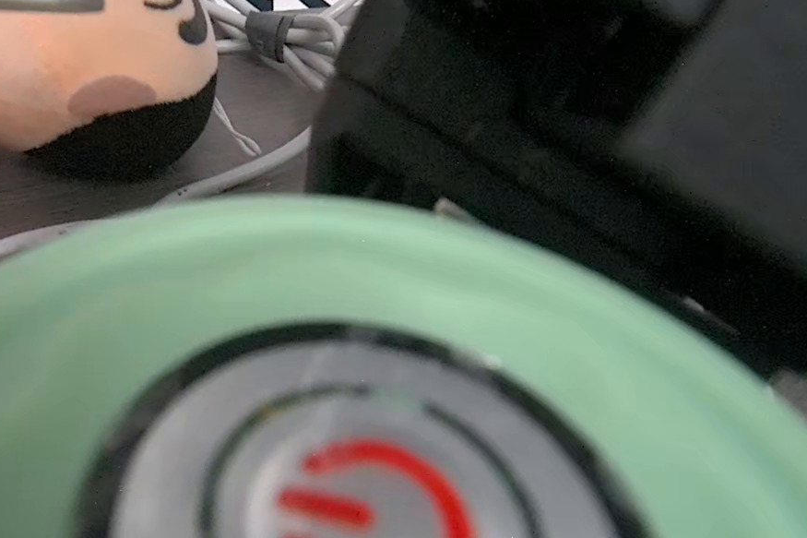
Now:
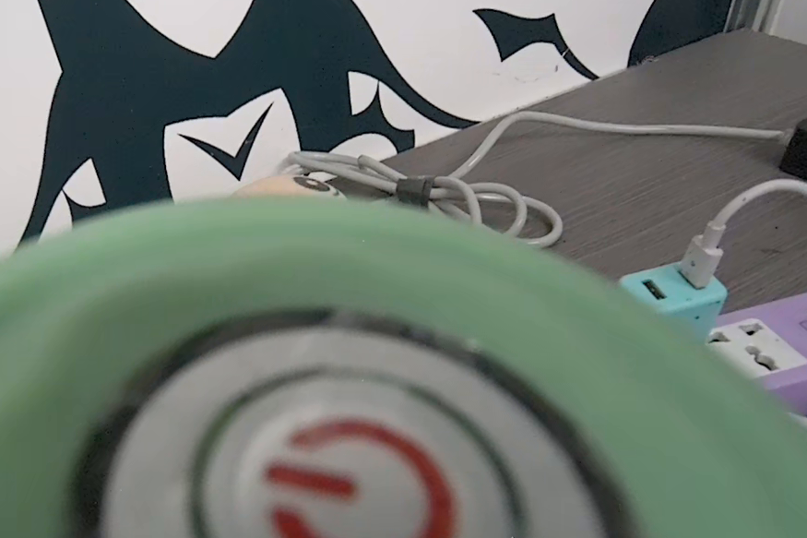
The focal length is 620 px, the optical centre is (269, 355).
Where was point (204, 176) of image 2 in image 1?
out of view
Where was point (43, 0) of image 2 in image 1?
out of view
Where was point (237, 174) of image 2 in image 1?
out of view
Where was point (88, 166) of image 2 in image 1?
out of view
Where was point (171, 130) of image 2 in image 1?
out of view
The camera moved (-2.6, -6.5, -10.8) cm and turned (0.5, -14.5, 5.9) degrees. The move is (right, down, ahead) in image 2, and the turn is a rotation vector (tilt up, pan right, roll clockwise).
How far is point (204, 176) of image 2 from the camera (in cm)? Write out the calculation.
Same point in image 1: out of view, so can't triangulate
Depth by eye ≈ 54.0 cm
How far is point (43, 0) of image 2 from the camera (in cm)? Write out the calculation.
Same point in image 1: out of view, so can't triangulate
Depth by eye ≈ 42.5 cm
